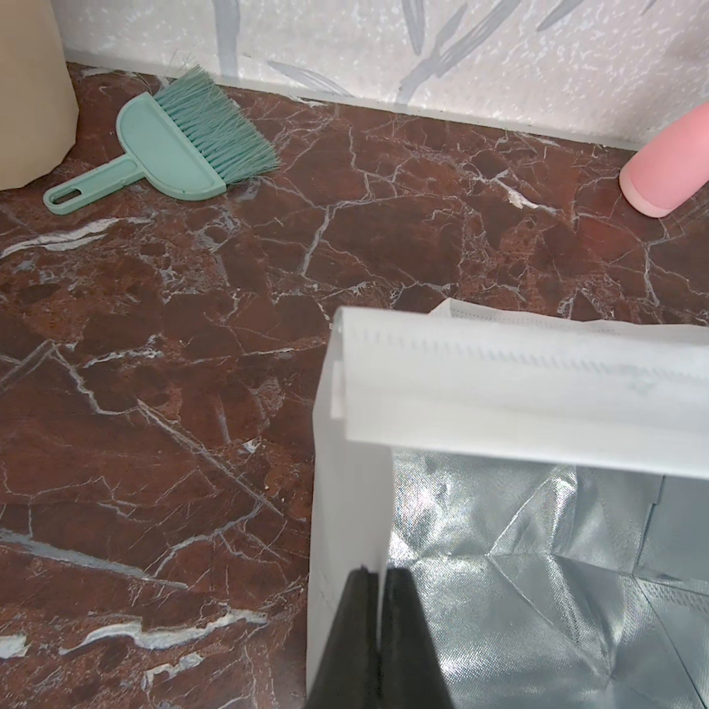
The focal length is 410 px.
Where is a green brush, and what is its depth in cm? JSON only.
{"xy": [191, 144], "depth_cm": 38.7}
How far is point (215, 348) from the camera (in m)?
0.341
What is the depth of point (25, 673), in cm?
24.9
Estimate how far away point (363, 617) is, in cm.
7.7
